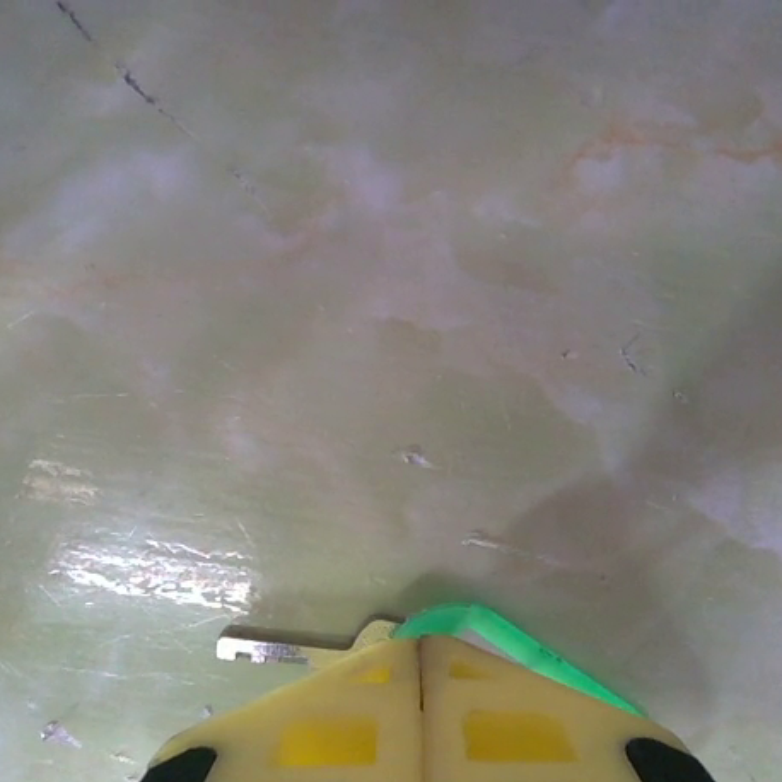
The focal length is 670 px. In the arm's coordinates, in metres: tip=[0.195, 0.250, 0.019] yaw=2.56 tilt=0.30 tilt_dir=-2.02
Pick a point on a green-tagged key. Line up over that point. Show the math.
Green-tagged key: at (514, 641)
Where the gripper would land: (422, 638)
Gap right in the image ≈ 0.014 m
Gap up in the image ≈ -0.001 m
Image right, in the arm's axes = (cos(yaw), sin(yaw)) = (cos(2.56), sin(2.56)) = (-0.836, 0.549)
Image up, in the arm's axes = (-sin(yaw), cos(yaw)) = (-0.549, -0.836)
Move = gap right · image right + gap up · image up = 0.014 · (-0.836, 0.549) + (-0.001) · (-0.549, -0.836) = (-0.011, 0.009) m
Goal = tip + move = (0.195, 0.250) + (-0.011, 0.009) = (0.184, 0.259) m
Distance to move = √((-0.011)² + 0.009²) = 0.014 m
Lined up before moving (within 0.02 m)? 0.014 < 0.02, so yes
